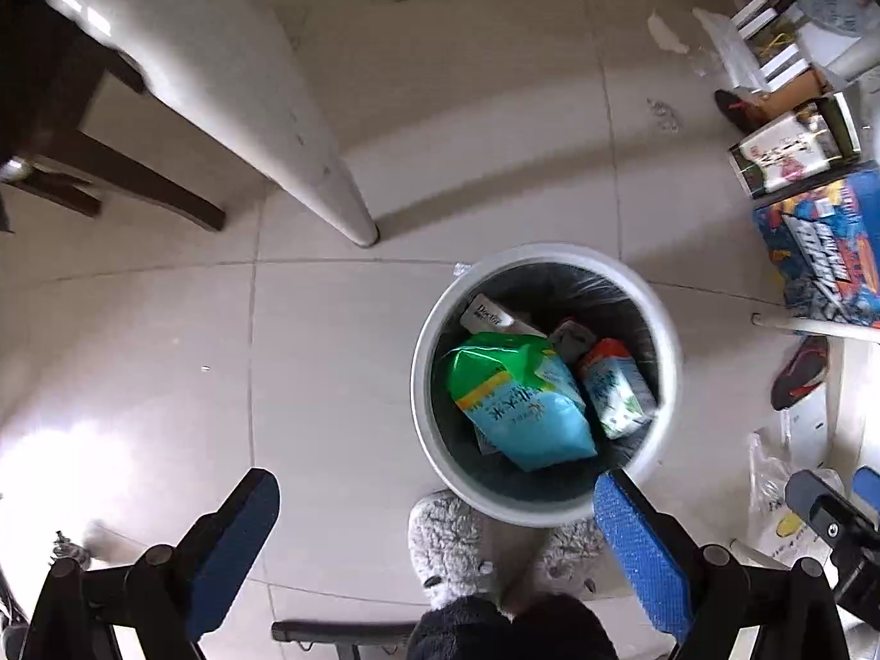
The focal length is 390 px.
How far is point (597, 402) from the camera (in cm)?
36.1
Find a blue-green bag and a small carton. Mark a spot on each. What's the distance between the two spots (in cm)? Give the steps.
Blue-green bag: at (520, 404), depth ≈ 34.8 cm
Small carton: at (616, 390), depth ≈ 33.9 cm
Offset in the image plane ≈ 9.4 cm
Depth offset = 34.8 - 33.9 = 0.9 cm
Straight-line distance = √(offset in the image plane² + depth offset²) = √(9.4² + 0.9²) = 9.4 cm
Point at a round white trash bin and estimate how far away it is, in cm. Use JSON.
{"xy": [668, 333], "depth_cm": 30.8}
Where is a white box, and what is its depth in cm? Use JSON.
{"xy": [488, 314], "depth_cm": 34.1}
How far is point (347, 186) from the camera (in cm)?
34.9
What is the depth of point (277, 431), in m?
0.60
